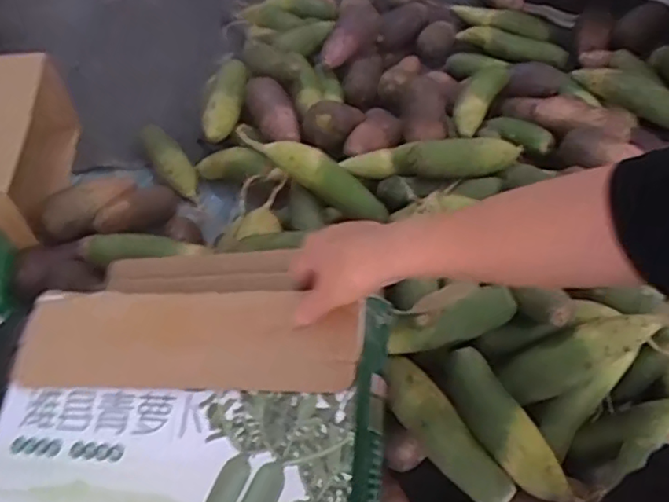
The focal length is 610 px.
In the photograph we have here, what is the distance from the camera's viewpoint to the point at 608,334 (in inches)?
26.10

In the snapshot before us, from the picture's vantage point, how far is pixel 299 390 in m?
0.52

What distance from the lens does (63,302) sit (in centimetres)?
61.8

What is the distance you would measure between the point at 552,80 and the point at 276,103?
52.1 centimetres

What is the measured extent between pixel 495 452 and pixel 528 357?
4.70 inches

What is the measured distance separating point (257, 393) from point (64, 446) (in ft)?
0.62

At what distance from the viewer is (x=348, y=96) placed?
4.016 ft

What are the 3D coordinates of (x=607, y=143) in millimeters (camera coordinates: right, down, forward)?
(408, -161, 906)

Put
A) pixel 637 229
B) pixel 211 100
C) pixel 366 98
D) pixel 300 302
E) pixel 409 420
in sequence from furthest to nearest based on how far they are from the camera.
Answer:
pixel 366 98 → pixel 211 100 → pixel 409 420 → pixel 300 302 → pixel 637 229

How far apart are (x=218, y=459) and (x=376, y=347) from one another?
16.2 centimetres

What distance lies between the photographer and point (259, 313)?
1.812 feet

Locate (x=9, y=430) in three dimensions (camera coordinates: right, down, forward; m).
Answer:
(-0.307, 0.170, 0.575)

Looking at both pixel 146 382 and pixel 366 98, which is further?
pixel 366 98

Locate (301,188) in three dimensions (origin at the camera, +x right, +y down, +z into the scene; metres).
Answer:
(-0.050, -0.094, 0.915)

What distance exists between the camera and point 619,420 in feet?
2.34

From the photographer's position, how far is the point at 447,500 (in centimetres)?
67.7

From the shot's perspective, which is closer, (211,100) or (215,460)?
(215,460)

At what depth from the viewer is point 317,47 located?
1.26m

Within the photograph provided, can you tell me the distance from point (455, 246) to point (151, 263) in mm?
442

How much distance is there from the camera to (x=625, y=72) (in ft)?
3.55

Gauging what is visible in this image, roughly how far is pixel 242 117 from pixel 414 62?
0.38 metres

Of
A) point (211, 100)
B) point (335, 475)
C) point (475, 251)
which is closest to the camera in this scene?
point (475, 251)

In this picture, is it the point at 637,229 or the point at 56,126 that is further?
the point at 56,126
